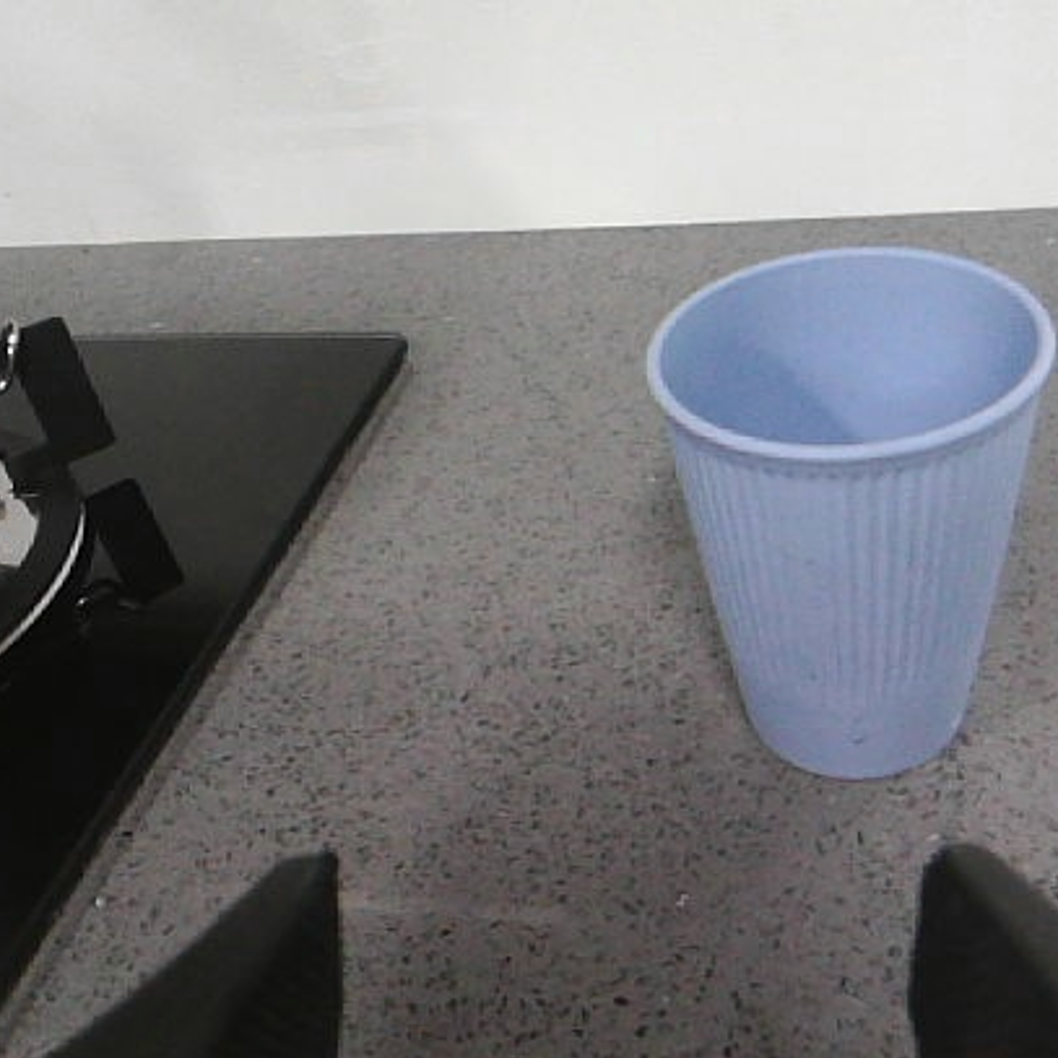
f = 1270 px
[request] Could you tell me whether the pale blue ribbed cup would fit into a gap 0.1 m wide?
[reply] Yes.
[request] What's the depth to the pale blue ribbed cup? I need it in meters. Tell me briefly.
[reply] Its depth is about 0.305 m.
[request] longest dimension the pale blue ribbed cup
I need it in meters. Tell me briefly.
[reply] My estimate is 0.118 m.
